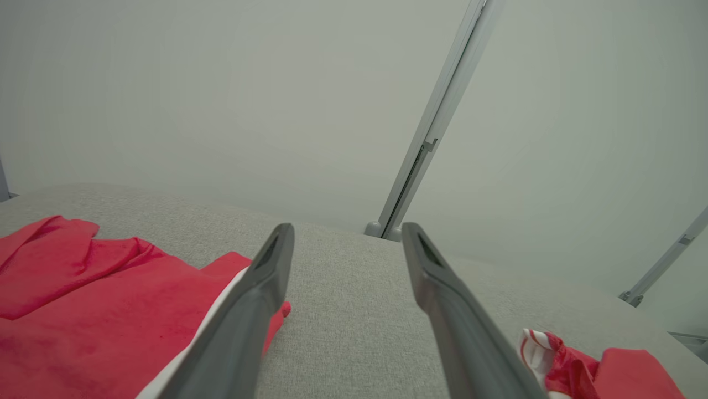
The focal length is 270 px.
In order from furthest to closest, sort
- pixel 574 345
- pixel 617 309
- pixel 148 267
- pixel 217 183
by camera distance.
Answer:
pixel 217 183
pixel 617 309
pixel 574 345
pixel 148 267

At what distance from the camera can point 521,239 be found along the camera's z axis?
0.858 meters

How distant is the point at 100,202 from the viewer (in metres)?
0.312

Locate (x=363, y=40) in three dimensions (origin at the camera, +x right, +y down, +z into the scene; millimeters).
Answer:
(20, -365, 570)

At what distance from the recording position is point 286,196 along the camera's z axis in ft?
2.382

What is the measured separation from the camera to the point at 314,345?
0.727ft

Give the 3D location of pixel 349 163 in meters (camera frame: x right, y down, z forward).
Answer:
(-0.010, -0.126, 0.697)

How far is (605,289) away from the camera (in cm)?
100.2

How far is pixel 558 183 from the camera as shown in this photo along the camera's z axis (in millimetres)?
772

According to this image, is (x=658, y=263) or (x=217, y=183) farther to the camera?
(x=658, y=263)

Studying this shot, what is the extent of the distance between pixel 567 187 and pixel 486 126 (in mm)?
342

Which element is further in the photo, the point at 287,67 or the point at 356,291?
the point at 287,67

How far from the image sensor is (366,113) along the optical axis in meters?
0.643

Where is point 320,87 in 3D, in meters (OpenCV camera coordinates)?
(-0.074, -0.279, 0.607)

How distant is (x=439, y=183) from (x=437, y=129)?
14.7cm

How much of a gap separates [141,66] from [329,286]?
24.69 inches

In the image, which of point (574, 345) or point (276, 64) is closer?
point (574, 345)

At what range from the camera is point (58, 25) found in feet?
1.633

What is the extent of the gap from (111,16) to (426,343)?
787 mm

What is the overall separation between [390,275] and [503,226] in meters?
0.638

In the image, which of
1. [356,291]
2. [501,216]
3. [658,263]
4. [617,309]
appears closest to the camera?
[356,291]

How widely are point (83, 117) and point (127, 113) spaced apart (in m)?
0.102

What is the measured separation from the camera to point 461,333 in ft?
0.207
